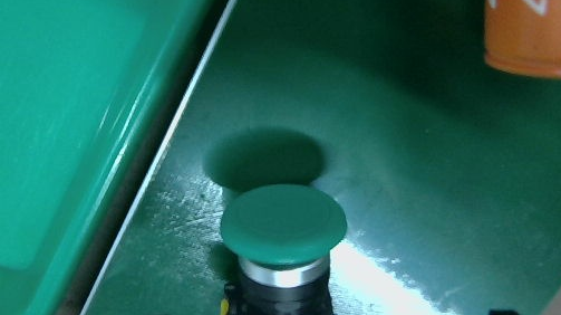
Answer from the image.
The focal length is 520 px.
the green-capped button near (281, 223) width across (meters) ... 0.037
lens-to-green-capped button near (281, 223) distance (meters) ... 0.151
